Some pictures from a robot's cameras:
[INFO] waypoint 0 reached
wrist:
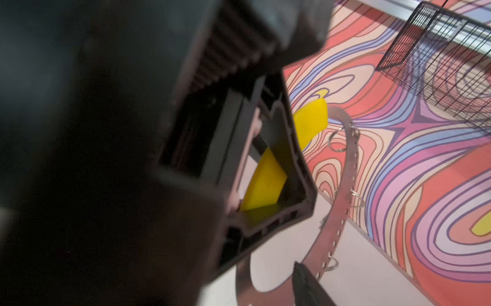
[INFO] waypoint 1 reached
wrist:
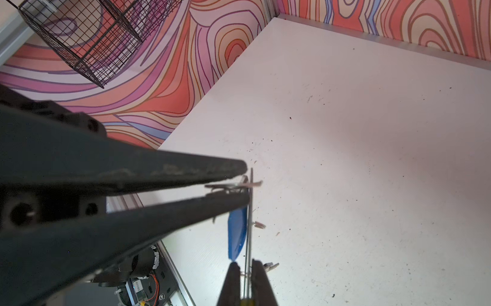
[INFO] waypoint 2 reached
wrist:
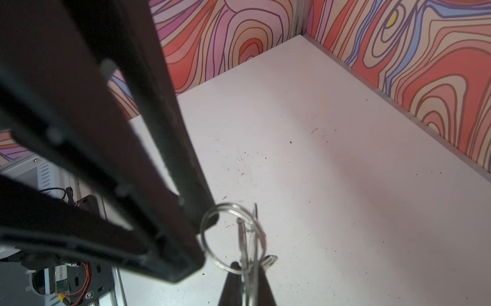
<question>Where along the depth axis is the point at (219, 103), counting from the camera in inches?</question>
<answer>22.0 in.</answer>
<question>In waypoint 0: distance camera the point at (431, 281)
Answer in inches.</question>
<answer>20.4 in.</answer>
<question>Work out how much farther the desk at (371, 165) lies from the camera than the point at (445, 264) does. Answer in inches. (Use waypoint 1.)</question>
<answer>3.7 in.</answer>
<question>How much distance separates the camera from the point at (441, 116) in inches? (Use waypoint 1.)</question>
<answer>15.5 in.</answer>
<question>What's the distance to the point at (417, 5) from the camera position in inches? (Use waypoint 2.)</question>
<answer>17.0 in.</answer>
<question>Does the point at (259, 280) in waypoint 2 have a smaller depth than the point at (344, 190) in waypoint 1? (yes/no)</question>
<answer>Yes.</answer>
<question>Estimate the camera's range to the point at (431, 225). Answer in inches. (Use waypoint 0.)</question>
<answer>19.3 in.</answer>
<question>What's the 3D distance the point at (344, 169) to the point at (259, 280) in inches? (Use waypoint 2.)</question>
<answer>16.7 in.</answer>
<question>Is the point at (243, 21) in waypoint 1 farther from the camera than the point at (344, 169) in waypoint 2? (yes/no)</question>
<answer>Yes.</answer>
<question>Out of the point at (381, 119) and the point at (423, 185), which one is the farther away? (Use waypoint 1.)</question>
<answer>The point at (381, 119).</answer>
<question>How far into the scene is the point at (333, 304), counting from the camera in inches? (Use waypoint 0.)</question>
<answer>2.6 in.</answer>
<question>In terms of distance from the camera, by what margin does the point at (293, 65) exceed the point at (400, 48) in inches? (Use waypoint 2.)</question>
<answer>5.0 in.</answer>
